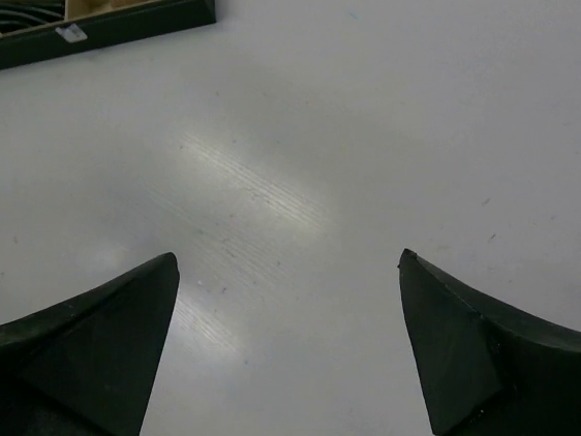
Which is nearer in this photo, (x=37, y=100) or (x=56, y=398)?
(x=56, y=398)

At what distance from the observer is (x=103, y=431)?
97 millimetres

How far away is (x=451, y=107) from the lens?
419mm

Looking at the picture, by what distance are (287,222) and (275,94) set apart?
15.0cm

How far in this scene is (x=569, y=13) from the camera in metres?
0.418

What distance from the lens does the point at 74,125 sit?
1.645 feet

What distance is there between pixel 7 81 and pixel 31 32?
0.092 metres

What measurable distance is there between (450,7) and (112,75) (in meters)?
0.411

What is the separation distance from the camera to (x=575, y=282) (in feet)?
1.188

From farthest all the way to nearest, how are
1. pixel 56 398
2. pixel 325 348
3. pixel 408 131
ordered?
pixel 408 131 > pixel 325 348 > pixel 56 398

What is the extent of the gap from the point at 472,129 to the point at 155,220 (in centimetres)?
35.2

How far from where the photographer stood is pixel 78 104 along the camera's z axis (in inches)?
19.98

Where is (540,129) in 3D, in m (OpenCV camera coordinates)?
(0.251, -0.089, 0.398)

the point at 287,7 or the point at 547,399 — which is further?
the point at 287,7

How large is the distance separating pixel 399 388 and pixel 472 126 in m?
0.269

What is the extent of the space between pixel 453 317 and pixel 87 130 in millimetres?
508

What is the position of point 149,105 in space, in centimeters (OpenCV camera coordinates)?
(-16.9, -13.4, 48.8)

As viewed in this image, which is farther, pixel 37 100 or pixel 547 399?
pixel 37 100

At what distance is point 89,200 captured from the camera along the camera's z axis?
47.4cm

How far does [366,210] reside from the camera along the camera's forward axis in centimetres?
41.2

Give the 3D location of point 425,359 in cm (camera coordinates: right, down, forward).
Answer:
(4.0, 4.2, 11.9)

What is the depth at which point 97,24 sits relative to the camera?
47.6 cm

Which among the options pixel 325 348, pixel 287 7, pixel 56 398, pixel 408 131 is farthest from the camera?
pixel 287 7
